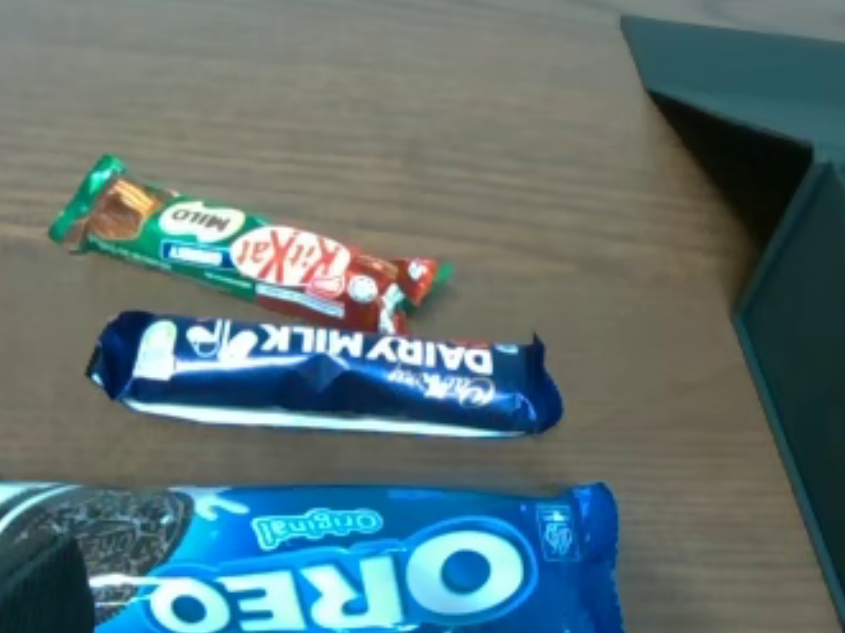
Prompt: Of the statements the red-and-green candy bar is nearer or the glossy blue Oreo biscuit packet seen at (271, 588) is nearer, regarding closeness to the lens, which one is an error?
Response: the red-and-green candy bar is nearer

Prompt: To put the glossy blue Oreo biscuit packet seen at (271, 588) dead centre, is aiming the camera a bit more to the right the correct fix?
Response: no

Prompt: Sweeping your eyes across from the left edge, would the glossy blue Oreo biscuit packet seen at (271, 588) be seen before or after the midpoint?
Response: before

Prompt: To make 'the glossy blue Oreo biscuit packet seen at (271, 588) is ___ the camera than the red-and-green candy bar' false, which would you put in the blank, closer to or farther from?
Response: farther from

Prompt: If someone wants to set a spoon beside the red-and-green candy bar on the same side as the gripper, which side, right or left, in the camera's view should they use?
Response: right

